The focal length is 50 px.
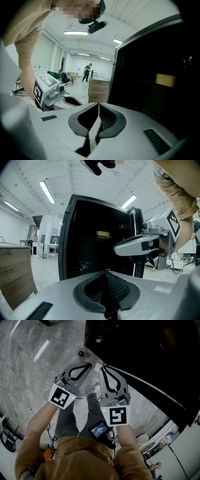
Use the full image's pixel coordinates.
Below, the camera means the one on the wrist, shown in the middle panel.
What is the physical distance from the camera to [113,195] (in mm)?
1962

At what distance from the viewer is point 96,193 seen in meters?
1.802

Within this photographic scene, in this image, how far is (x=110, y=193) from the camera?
1868mm

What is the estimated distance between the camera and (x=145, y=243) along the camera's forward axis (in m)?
0.088

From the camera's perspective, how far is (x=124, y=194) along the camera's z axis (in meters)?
1.900

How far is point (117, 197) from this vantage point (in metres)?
2.058

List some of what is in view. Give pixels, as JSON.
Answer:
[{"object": "wooden cabinet", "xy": [10, 270]}]

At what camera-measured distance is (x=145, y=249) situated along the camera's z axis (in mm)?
88

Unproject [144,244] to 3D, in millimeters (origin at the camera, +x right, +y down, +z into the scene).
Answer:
(87, 9, 89)

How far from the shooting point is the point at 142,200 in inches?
74.24

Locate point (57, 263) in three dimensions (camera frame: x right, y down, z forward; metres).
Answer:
(-1.811, 0.964, 1.896)
